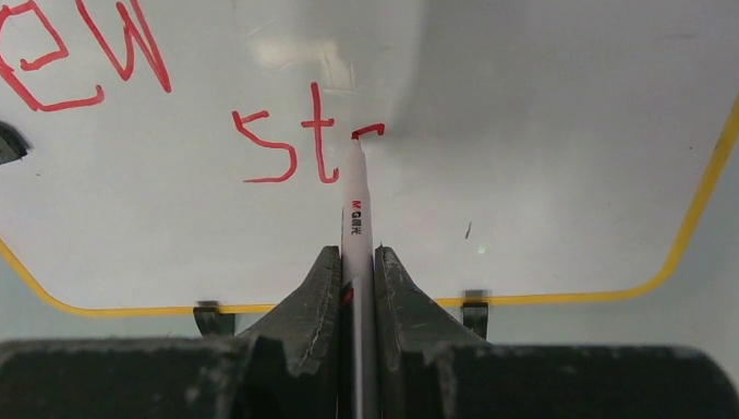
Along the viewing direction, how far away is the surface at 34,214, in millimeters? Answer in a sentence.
Relative to the camera, the surface at 34,214 sits at a depth of 224 mm.
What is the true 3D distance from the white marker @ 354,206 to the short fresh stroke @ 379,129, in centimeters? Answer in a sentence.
The Euclidean distance from the white marker @ 354,206 to the short fresh stroke @ 379,129 measures 5.0 cm.
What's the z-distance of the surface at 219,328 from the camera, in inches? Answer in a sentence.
Looking through the camera, the surface at 219,328 is about 10.7 in away.
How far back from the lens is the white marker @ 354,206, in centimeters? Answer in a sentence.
The estimated depth of the white marker @ 354,206 from the camera is 15.4 cm.
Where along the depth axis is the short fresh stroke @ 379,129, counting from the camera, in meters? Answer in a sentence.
In this image, the depth of the short fresh stroke @ 379,129 is roughly 0.192 m.
